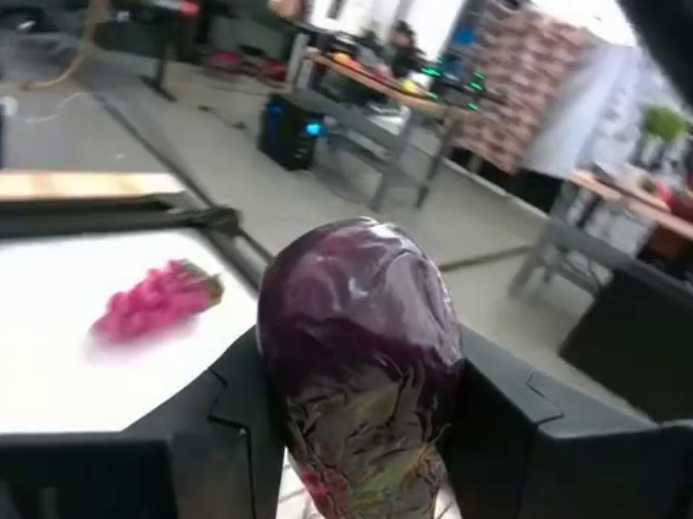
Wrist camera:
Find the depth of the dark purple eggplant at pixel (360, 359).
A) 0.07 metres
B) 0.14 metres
A
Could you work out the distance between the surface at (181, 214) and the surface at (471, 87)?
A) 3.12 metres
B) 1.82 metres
A
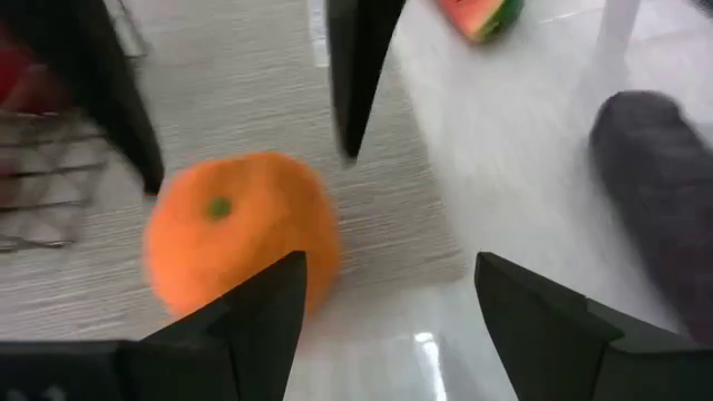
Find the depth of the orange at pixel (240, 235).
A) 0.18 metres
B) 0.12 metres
B
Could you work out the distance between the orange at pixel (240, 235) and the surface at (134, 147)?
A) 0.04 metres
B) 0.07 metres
A
